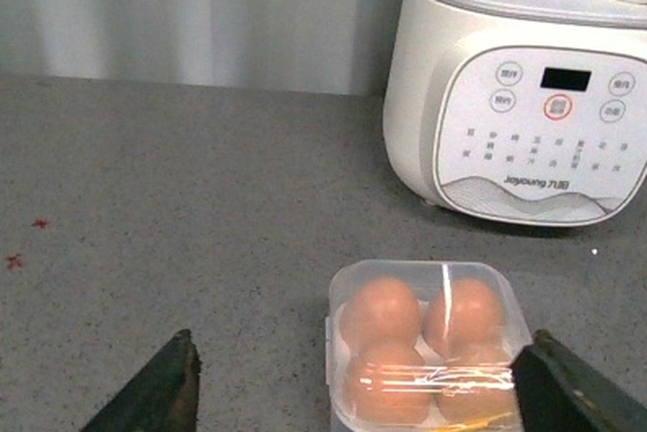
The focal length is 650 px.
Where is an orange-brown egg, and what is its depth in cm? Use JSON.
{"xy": [382, 312], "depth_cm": 33.2}
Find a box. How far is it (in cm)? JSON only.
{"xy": [424, 336], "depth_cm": 33.6}
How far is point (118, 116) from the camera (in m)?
0.656
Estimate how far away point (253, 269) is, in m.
0.443
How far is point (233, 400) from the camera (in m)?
0.345
